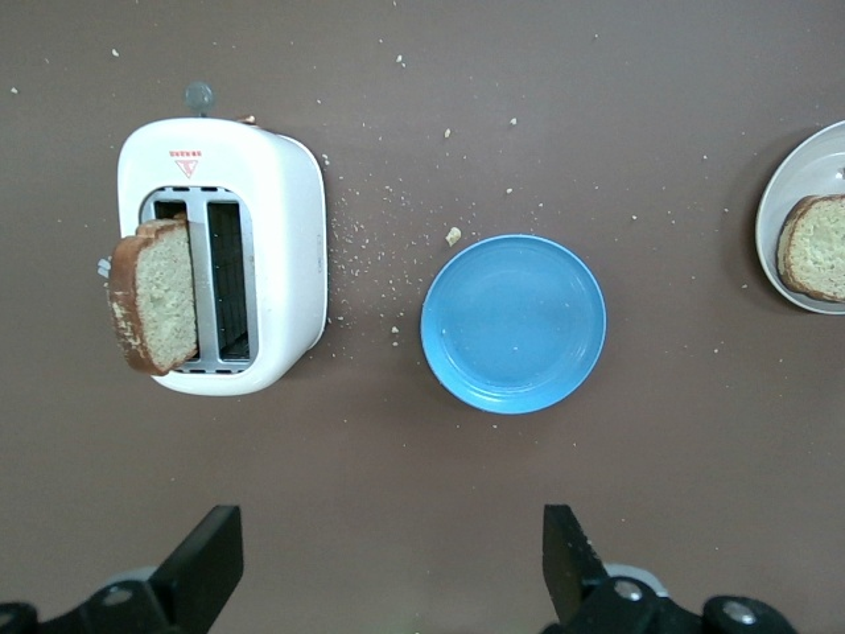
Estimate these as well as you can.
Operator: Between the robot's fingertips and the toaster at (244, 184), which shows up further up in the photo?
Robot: the toaster at (244, 184)
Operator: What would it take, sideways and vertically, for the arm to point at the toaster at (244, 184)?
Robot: 12.7 centimetres to the left; 14.7 centimetres up
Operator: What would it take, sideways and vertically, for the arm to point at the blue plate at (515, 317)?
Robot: 10.7 centimetres to the right; 3.3 centimetres up
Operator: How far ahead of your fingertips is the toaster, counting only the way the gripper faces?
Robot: 23.3 centimetres
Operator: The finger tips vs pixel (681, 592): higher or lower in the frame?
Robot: higher
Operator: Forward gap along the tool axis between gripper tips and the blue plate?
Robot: 40.2 centimetres
